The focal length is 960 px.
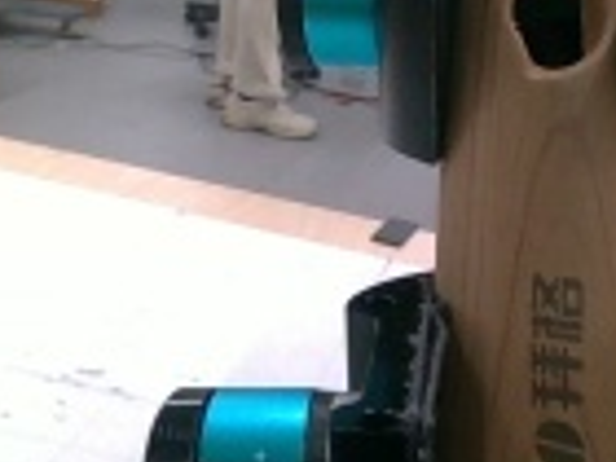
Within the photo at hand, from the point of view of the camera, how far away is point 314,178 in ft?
8.64

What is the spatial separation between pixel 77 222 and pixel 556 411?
49.7 centimetres

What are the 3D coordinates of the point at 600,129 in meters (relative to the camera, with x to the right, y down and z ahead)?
(0.026, -0.009, 0.082)

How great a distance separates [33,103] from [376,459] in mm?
2951

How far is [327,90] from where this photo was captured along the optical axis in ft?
11.63

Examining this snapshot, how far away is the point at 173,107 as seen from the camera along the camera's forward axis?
306.6 cm

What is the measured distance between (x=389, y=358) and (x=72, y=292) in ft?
1.34

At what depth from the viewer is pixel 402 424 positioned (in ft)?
0.23

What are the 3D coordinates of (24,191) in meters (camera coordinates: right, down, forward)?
(-0.161, -0.021, 0.588)

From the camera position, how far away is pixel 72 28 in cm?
380.3

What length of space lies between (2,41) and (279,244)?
3172 millimetres

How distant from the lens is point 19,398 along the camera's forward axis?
38.8 centimetres

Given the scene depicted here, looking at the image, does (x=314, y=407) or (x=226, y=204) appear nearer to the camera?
(x=314, y=407)

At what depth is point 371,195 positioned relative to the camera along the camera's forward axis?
8.443 feet

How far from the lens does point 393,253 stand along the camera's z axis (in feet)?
1.90

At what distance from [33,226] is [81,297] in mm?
86

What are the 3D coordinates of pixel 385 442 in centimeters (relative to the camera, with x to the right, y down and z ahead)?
(0.6, 1.6, 7.1)

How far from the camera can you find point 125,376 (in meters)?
0.41

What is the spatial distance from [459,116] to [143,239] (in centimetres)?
46.6
